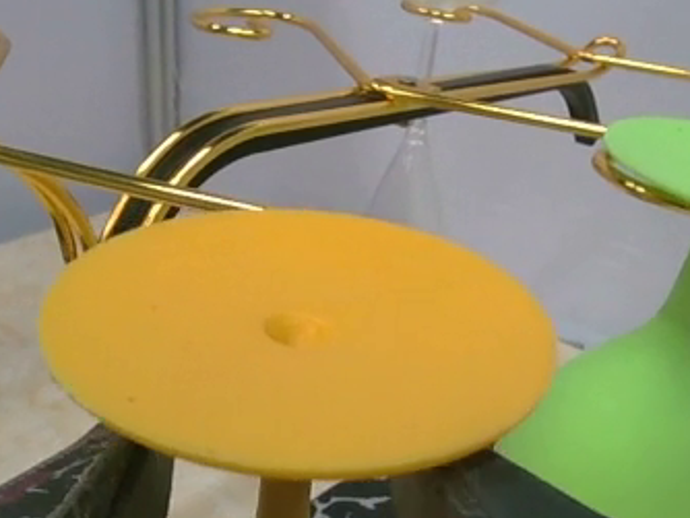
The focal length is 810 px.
The straight-line distance between the surface at (240, 172) and the surface at (153, 490) is eight hundred forty-nine millimetres.
From the viewpoint, the surface at (1, 110) is farther than the surface at (554, 81) by approximately four hundred seventy-four millimetres.
The distance between the camera and the surface at (139, 450) comes out to one hundred thirteen millimetres.
A straight line from the surface at (554, 81) to the surface at (139, 450) would be two hundred ninety-four millimetres long.
Given the surface at (153, 490) and the surface at (234, 176), the farther one from the lens is the surface at (234, 176).
Seen from the camera, the surface at (203, 58) lies at a depth of nine hundred thirty-seven millimetres.
The distance from the camera to the surface at (240, 172) is nine hundred fifty-six millimetres.
